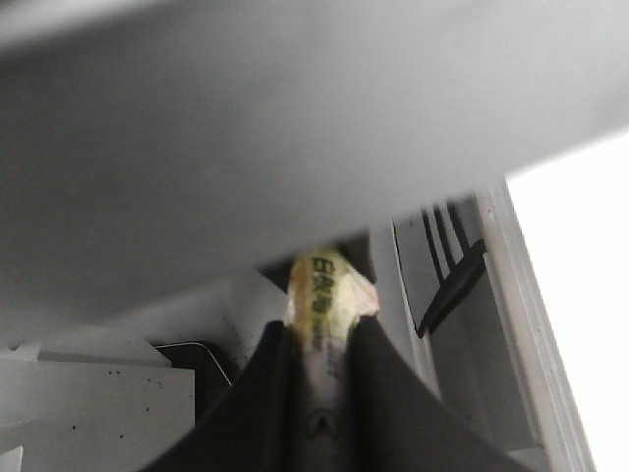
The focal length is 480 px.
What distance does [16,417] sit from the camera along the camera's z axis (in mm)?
492

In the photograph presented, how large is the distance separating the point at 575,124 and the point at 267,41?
0.041 m

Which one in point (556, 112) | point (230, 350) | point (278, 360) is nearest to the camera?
point (556, 112)

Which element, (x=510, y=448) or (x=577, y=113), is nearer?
(x=577, y=113)

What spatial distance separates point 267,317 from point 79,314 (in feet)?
3.424

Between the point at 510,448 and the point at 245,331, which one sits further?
the point at 245,331

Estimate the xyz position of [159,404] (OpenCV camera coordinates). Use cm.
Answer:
(-23.7, 26.6, 72.3)

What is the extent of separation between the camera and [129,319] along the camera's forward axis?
1090mm

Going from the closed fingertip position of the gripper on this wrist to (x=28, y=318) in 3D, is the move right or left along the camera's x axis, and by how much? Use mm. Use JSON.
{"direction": "left", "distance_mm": 43}

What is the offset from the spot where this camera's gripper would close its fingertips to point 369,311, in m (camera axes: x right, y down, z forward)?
(0.012, -0.010, 0.006)

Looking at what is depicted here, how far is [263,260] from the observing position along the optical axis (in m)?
0.068

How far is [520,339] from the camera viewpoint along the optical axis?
0.244m

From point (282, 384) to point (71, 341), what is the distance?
2.167ft

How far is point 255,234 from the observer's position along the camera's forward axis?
0.064m

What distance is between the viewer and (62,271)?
65 mm

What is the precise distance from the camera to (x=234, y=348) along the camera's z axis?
41.65 inches

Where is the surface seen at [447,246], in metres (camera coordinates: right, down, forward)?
(0.123, 0.019, 0.459)

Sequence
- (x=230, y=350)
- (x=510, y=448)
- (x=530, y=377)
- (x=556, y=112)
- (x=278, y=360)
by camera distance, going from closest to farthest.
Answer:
(x=556, y=112)
(x=278, y=360)
(x=530, y=377)
(x=510, y=448)
(x=230, y=350)

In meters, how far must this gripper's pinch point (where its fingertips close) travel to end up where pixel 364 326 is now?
0.016

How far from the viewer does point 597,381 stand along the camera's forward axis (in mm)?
216

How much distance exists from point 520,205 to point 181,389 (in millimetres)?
685

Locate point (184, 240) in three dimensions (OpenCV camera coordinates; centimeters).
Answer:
(-1.8, 0.2, 6.3)

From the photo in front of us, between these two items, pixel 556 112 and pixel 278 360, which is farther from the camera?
pixel 278 360

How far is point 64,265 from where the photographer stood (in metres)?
0.064

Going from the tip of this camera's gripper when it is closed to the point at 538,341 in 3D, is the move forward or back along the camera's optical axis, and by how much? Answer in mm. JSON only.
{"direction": "forward", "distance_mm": 121}

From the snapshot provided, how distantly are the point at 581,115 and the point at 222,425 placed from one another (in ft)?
0.215
